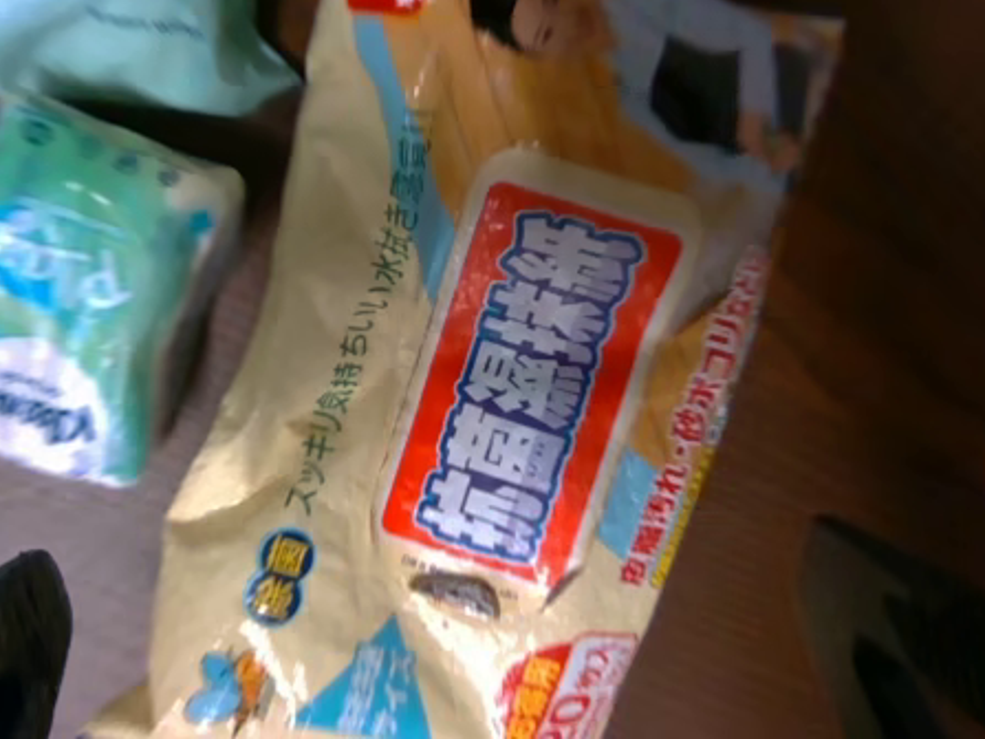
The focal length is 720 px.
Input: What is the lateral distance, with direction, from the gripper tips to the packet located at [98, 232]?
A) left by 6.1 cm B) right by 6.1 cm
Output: A)
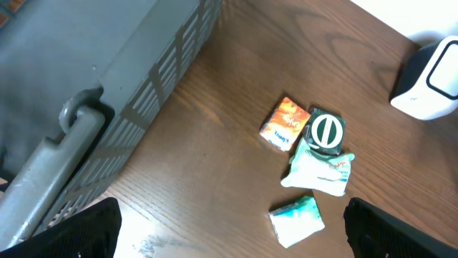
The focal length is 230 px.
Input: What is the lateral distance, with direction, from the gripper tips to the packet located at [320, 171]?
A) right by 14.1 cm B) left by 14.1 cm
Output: A)
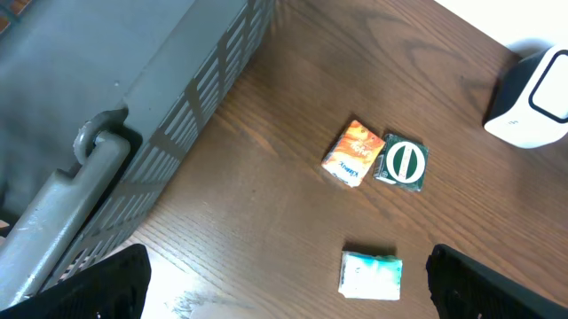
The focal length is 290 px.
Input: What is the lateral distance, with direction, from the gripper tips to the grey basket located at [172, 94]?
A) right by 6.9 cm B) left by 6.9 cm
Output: B)
